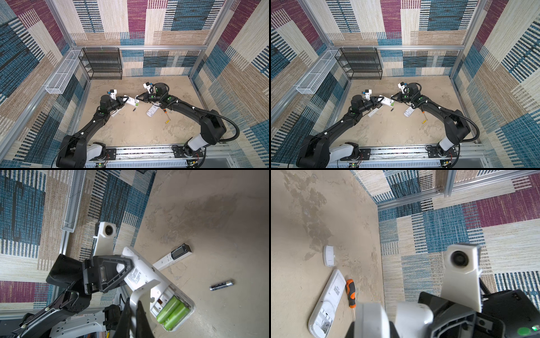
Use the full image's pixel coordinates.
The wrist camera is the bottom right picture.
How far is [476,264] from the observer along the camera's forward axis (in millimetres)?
210

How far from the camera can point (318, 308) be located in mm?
281

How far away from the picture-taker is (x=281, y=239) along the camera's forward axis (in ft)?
0.72

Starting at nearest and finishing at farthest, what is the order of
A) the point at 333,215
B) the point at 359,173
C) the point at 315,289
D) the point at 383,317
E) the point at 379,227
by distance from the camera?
the point at 383,317 < the point at 315,289 < the point at 333,215 < the point at 359,173 < the point at 379,227

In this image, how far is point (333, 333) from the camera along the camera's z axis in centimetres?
34.2

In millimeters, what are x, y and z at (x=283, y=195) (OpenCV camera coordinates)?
(-225, -102, 229)

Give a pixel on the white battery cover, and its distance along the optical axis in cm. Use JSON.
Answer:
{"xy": [329, 256], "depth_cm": 34.5}

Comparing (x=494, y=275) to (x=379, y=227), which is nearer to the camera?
(x=494, y=275)

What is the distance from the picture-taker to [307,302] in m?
0.27

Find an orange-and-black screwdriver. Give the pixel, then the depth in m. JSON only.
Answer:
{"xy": [350, 292], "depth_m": 0.411}

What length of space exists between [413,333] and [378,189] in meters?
0.71

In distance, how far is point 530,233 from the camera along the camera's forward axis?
0.77 m

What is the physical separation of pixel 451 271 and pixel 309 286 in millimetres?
267

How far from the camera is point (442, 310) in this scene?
0.674ft

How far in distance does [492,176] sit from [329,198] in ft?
2.51

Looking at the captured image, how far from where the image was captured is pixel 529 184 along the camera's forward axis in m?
0.79

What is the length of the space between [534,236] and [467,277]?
70.8 cm

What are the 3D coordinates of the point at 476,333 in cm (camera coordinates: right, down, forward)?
(8.1, 8.8, 20.9)

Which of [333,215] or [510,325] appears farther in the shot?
[333,215]
